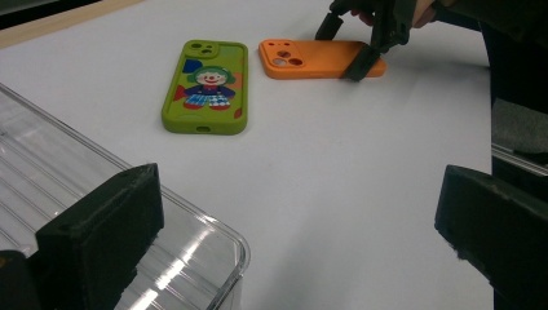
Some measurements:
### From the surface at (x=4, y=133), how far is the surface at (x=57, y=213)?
4.1 inches

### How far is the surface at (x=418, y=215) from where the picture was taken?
8.5 inches

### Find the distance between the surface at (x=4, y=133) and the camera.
8.9 inches

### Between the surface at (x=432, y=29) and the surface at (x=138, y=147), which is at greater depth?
the surface at (x=432, y=29)

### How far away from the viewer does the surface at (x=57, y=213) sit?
7.2 inches

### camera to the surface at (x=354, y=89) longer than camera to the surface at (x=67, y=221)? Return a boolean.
true

